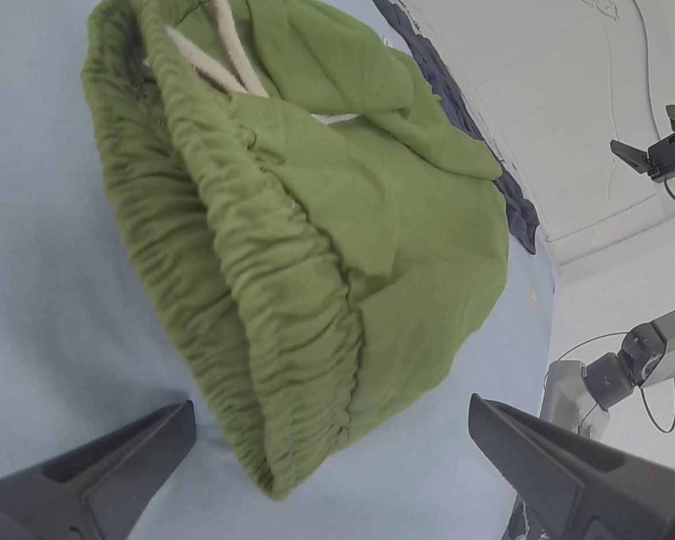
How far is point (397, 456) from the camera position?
132 mm

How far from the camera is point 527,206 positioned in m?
0.568

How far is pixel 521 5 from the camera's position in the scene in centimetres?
63.5

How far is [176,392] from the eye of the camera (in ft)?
0.272

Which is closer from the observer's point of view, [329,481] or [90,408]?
[90,408]

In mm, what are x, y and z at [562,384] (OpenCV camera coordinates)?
(374, 193, 414)

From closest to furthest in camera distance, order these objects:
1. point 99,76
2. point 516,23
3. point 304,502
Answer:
point 99,76
point 304,502
point 516,23

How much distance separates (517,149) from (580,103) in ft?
0.763

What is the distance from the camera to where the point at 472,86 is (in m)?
0.818

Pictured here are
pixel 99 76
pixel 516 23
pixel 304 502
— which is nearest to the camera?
pixel 99 76

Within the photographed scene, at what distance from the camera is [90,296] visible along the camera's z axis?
73 millimetres

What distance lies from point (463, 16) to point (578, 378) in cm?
108.5

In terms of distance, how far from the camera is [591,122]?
62.5 cm

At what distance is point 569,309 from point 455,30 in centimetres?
93.4

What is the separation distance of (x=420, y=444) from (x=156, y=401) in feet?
0.431

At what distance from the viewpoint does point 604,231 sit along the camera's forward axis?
67.4 centimetres

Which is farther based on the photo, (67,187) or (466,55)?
(466,55)

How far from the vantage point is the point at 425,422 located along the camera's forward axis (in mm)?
154

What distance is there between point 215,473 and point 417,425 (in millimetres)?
108

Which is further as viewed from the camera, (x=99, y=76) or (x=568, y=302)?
(x=568, y=302)

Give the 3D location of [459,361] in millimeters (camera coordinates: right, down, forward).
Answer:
(88, 67, 205)

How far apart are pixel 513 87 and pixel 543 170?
27.2 cm

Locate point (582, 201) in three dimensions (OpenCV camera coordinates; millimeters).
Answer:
(697, -189, 697)
